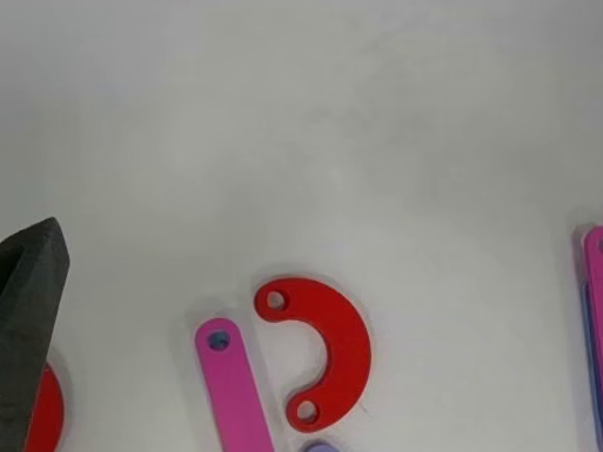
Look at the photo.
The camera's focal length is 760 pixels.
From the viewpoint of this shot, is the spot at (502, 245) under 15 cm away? no
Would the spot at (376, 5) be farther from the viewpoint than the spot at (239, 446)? yes
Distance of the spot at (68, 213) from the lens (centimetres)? 33.0
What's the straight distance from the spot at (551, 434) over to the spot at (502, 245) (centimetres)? 9.2
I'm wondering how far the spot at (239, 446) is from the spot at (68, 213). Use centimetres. 12.4
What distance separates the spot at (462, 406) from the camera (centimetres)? 34.4
